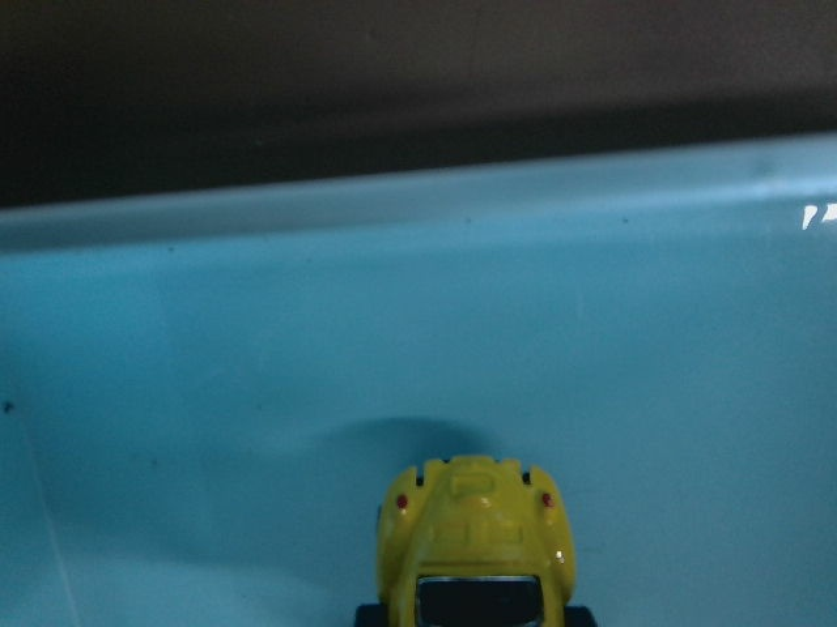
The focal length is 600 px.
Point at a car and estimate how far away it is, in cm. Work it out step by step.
Position in the image: (475, 536)
Opposite edges: (378, 541), (572, 541)
Size in the image = 572 - 378 = 194 px
Real size ≈ 4.4 cm
Depth = focal length * real size / size in the image = 600 * 4.4 / 194 = 13.6 cm
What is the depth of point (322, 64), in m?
0.15
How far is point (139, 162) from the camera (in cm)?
16.1
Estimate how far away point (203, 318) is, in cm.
16.8
